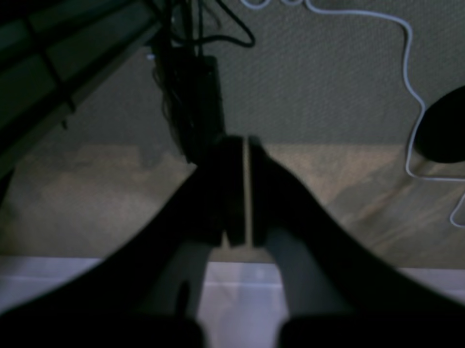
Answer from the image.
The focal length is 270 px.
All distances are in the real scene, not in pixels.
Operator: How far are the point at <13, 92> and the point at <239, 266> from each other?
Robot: 1.020 metres
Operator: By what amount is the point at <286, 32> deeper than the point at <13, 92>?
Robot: 0.362 metres
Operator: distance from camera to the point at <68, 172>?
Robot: 0.783 metres
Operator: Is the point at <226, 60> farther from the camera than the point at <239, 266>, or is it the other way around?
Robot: the point at <239, 266>
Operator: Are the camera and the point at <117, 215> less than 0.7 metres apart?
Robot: no
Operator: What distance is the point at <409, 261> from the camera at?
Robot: 0.963 metres
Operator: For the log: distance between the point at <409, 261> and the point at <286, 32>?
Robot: 0.942 metres
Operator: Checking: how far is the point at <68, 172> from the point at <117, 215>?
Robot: 0.196 metres
